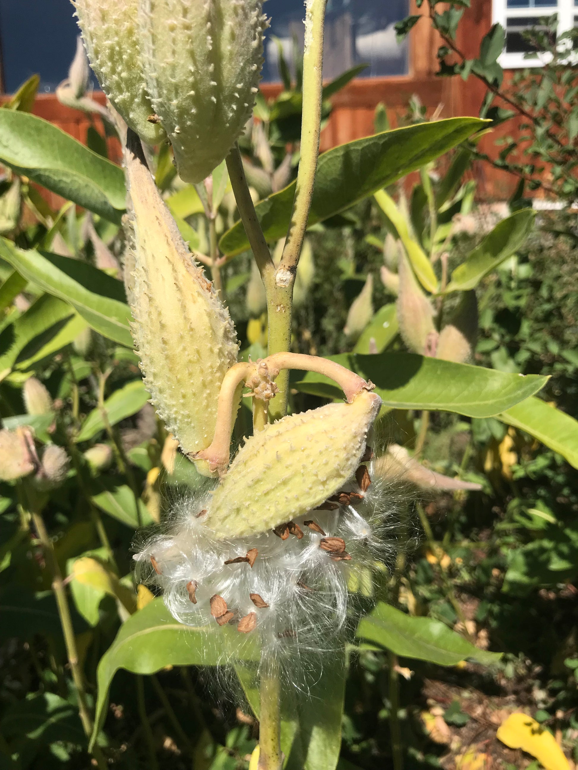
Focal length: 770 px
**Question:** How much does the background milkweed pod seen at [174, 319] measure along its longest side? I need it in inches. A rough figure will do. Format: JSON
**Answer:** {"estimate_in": 4}

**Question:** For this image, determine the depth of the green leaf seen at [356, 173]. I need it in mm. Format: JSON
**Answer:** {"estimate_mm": 268}

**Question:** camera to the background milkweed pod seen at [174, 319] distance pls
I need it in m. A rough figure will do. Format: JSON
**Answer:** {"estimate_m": 0.20}

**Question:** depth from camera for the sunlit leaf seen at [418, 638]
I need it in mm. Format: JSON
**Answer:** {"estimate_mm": 295}

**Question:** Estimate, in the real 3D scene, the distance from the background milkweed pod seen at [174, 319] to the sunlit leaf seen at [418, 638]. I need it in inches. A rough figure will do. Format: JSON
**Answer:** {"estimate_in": 7}

